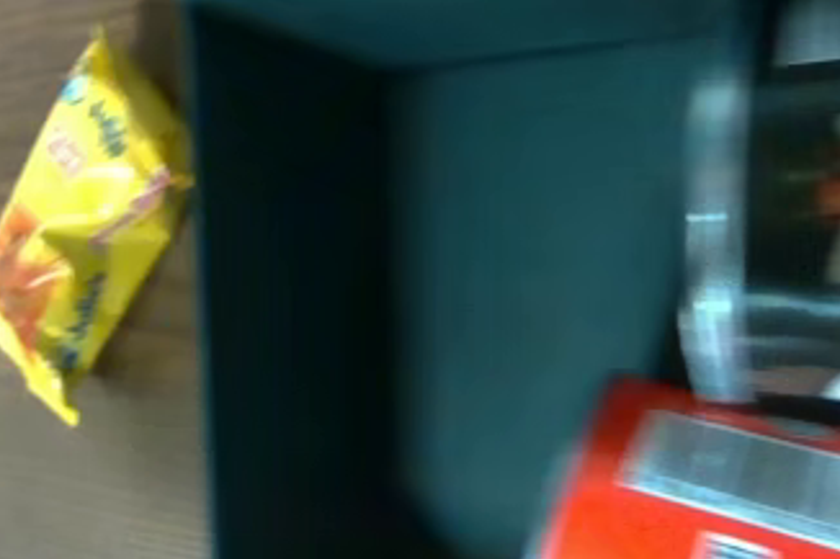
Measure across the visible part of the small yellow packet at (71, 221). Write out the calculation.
True span ≈ 4.6 cm
Edge pixels: (13, 193), (155, 262)
Span in pixels = √((155 − 13)² + (262 − 193)²) = 158 px
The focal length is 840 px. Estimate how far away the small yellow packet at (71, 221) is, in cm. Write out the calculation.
Distance from the camera = focal length × true span / span in pixels = 840 × 4.6 / 158 = 24.5 cm
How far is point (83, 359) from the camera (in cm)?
26.3
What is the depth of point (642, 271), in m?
0.19
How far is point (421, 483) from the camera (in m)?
0.22
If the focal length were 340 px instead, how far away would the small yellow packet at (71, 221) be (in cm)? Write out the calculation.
Distance from the camera = focal length × true span / span in pixels = 340 × 4.6 / 158 = 9.9 cm
